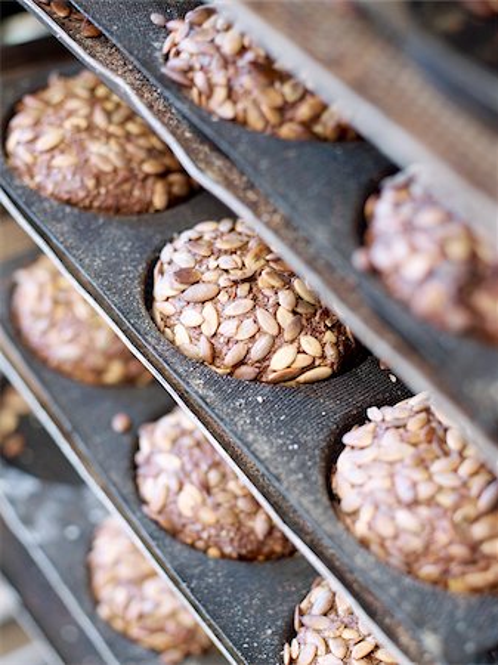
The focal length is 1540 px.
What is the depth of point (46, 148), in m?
0.824
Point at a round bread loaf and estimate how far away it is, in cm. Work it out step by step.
Location: (244, 308)
Edges: (161, 254), (339, 368)
Apparent size = √((339 − 161)² + (368 − 254)²) = 211 px
Real size ≈ 10.0 cm
Distance = focal length × real size / apparent size = 1540 × 10.0 / 211 = 73.0 cm
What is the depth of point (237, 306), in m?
0.728
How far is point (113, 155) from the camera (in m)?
0.831
